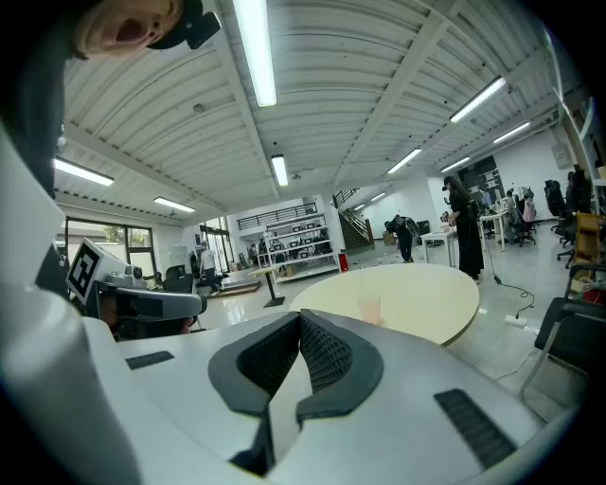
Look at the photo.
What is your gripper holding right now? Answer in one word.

Nothing

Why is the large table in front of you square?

It isn't square; it's round.

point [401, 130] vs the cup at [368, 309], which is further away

Point [401, 130].

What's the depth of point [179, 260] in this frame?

3.78 m.

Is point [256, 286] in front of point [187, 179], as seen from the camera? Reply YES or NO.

NO.

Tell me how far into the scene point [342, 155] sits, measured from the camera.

3.12 m.

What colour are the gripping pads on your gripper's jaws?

Black

